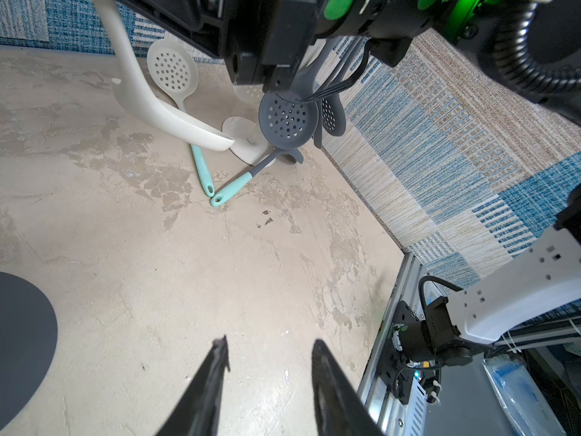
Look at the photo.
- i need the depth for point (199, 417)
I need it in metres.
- Approximately 0.060m.
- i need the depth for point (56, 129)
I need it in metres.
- Approximately 0.304m.
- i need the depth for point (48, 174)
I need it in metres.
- Approximately 0.275m.
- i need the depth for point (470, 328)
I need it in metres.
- Approximately 0.389m.
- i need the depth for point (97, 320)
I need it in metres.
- Approximately 0.243m.
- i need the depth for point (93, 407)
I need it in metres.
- Approximately 0.215m.
